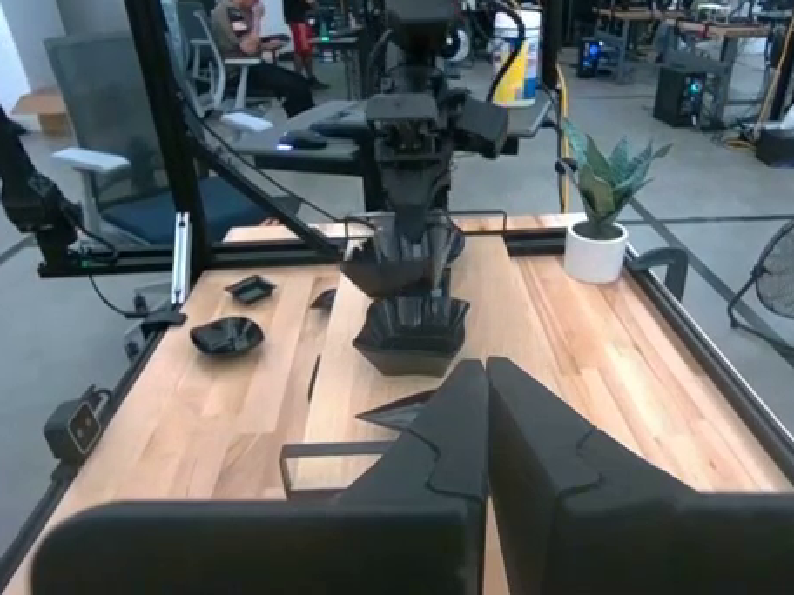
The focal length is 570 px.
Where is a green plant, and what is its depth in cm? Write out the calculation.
Pixel: (608, 180)
Edges: (592, 239), (613, 149)
Size in pixels = sqrt((613 - 592)^2 + (239 - 149)^2) = 92 px
Actual size: about 14.5 cm
Depth = focal length * actual size / size in pixels = 570 * 14.5 / 92 = 89.8 cm
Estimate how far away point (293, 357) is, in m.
0.75
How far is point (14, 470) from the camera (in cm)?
164.1
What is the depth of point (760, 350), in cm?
213.4
